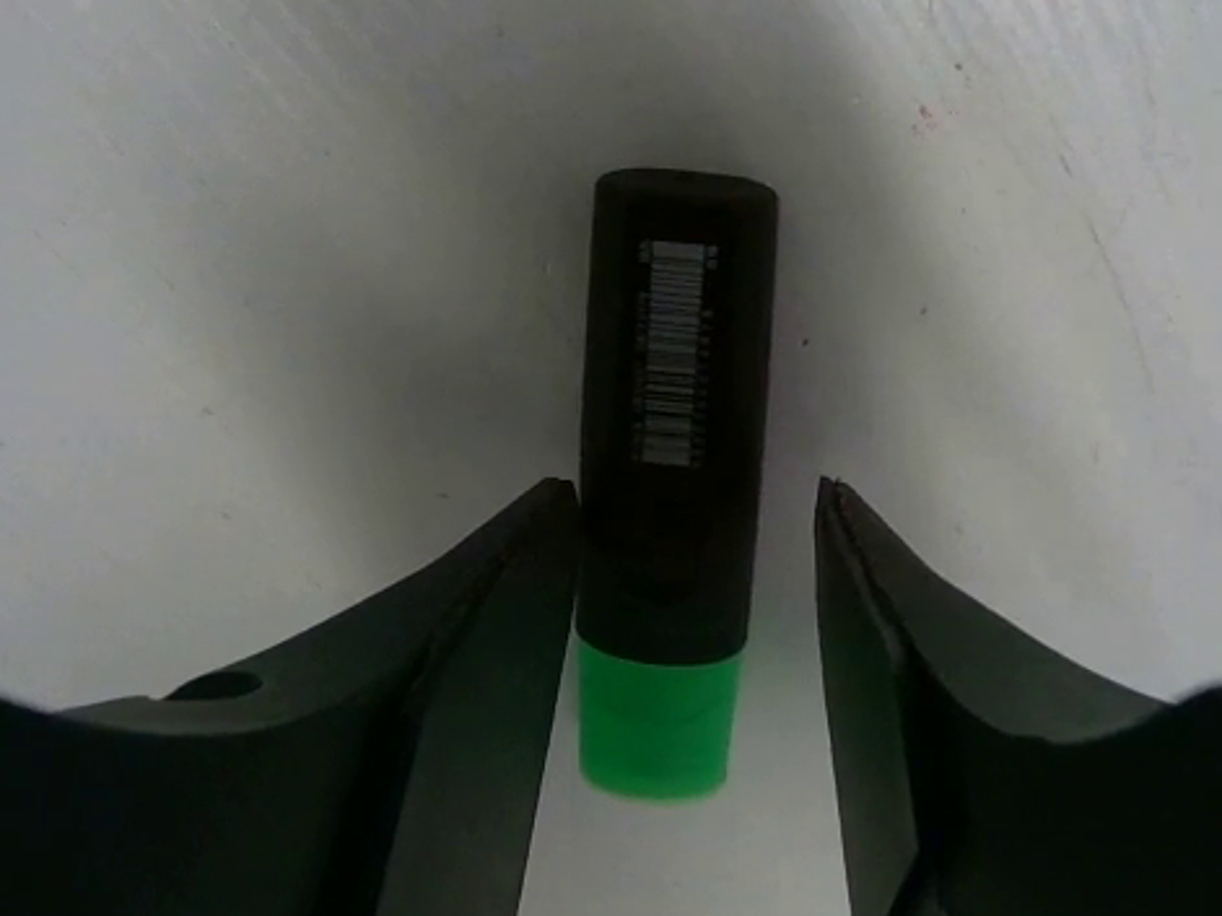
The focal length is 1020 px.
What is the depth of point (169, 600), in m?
0.171
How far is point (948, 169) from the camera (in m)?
0.136
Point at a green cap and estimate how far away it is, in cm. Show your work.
Position in the image: (652, 717)
Endpoints: (581, 718), (731, 730)
Apparent size = sqrt((731 - 581)**2 + (730 - 718)**2) = 150 px
True size ~ 2.5 cm
Depth = focal length * true size / apparent size = 1020 * 2.5 / 150 = 17.0 cm
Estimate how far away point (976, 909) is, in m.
0.061
